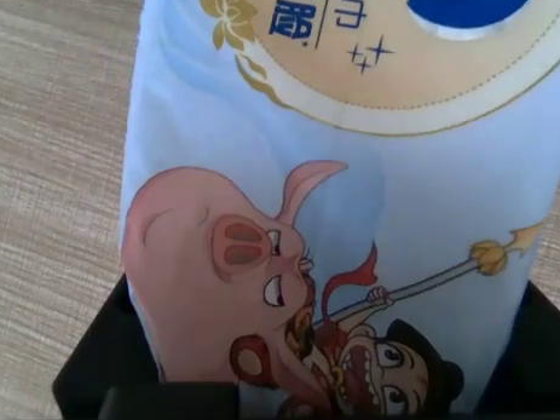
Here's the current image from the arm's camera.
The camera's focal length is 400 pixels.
### What is the depth value of pixel <52, 324>?
18.2 cm

### the depth at pixel <16, 234>?
18.6 cm

### From pixel <108, 245>, how far is pixel <16, 234>?
4.9 cm

### Give me the depth of pixel <29, 357>.
18.4 cm

### What's the camera's distance to pixel <108, 245>?
17.9 cm

